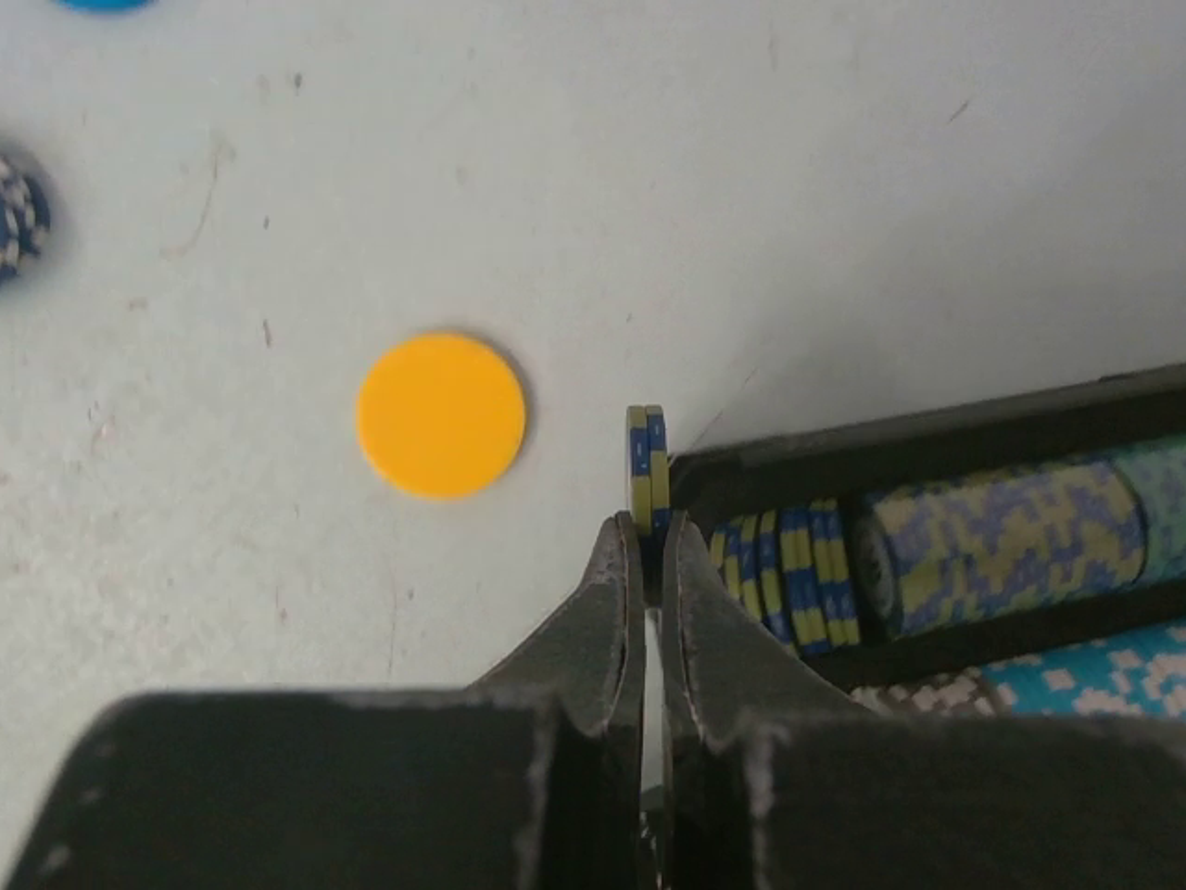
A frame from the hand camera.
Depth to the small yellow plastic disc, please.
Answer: Approximately 24.2cm
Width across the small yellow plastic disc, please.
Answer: Approximately 5.0cm
